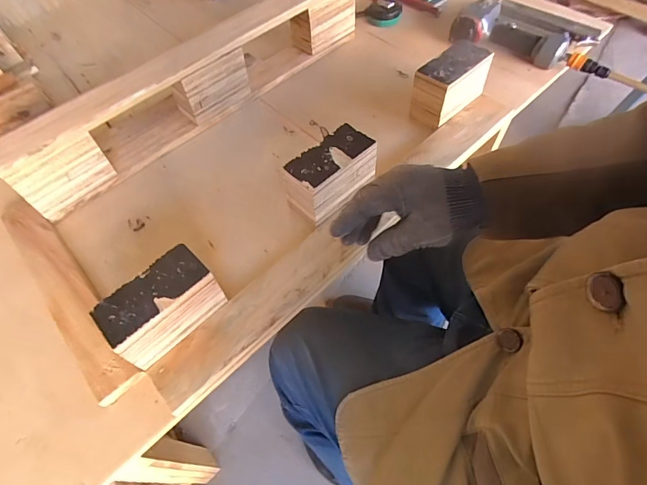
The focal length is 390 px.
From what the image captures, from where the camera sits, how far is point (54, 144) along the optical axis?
0.49 m

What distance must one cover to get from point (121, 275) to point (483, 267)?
0.48 metres

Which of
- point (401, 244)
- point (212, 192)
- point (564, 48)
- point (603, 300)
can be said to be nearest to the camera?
point (603, 300)

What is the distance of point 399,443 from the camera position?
16.23 inches

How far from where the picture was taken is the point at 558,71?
0.69 m

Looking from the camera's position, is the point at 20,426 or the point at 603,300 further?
the point at 20,426

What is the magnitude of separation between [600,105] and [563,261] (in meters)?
1.54

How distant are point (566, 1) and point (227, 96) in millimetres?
1651

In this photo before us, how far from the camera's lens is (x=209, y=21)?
82.1 centimetres

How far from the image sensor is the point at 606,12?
160.8 centimetres

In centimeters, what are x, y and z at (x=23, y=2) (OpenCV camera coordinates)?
(-67.3, -54.0, 82.0)

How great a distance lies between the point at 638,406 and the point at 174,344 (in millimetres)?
406

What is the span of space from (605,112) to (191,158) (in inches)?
60.56

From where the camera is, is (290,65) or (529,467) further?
(290,65)

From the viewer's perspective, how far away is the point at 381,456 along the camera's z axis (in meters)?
0.43

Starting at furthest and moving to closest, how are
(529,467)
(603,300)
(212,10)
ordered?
(212,10) → (529,467) → (603,300)

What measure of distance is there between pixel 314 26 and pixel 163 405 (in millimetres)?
649

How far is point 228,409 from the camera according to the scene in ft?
3.18

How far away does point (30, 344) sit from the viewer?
46.7 centimetres

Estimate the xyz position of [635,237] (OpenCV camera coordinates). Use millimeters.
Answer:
(178, -3, 230)

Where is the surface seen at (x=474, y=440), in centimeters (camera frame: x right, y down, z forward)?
(13.3, 17.6, 35.7)

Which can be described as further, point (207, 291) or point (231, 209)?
point (231, 209)

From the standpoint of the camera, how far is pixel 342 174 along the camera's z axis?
48.9cm
